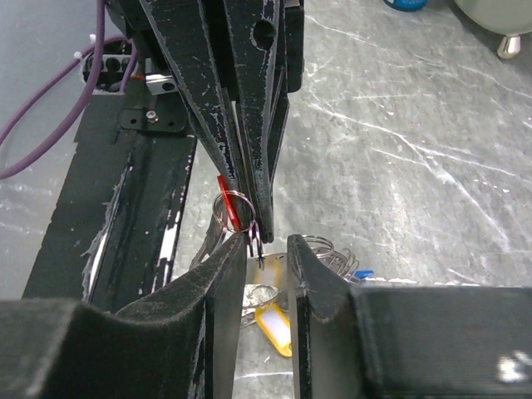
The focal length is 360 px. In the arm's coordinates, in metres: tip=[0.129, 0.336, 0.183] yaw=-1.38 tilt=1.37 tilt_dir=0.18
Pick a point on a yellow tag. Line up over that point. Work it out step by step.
Yellow tag: pixel (275, 326)
Where the gripper would land: (266, 244)
Error right in the picture ≈ 0.007 m
Error up in the picture ≈ -0.005 m
Picture right, in the arm's axes = (cos(yaw), sin(yaw)) = (cos(-1.38), sin(-1.38)) = (0.190, -0.982)
Picture up, in the arm's axes = (-sin(yaw), cos(yaw)) = (0.982, 0.190)
Move = error right · picture right + error up · picture up = 0.007 · (0.190, -0.982) + (-0.005) · (0.982, 0.190) = (-0.004, -0.008) m
Target = tip + move = (0.129, 0.336) + (-0.004, -0.008) = (0.125, 0.328) m
Distance to move = √((-0.004)² + (-0.008)²) = 0.009 m
Already lined up (within 0.02 m)? 0.009 < 0.02, so yes
